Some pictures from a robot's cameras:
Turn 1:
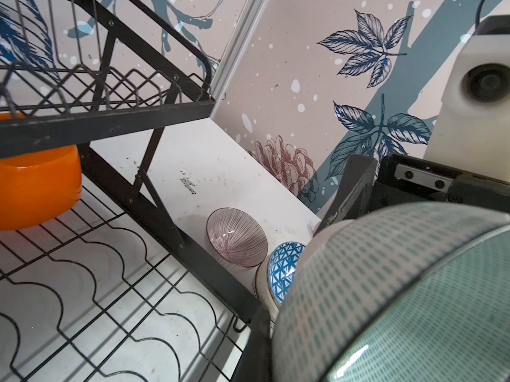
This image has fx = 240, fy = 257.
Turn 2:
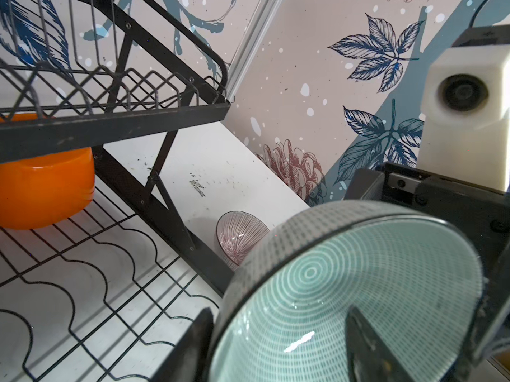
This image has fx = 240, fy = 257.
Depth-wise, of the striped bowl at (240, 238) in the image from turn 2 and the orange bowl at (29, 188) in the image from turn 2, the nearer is the orange bowl.
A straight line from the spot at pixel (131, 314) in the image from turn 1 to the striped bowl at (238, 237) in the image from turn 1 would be 20.5cm long.
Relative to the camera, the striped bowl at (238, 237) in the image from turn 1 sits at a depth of 46.7cm.
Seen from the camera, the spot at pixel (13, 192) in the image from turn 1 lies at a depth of 27.5cm.
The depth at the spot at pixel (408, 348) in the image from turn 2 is 11.0cm.
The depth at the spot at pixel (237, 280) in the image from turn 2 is 7.7cm.
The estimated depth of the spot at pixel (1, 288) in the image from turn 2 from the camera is 25.8cm.
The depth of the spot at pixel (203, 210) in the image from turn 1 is 50.6cm.
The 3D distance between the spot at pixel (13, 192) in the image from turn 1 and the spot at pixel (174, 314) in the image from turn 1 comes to 21.2cm.
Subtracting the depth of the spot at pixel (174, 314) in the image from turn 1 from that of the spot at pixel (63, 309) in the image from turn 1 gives -4.9cm.
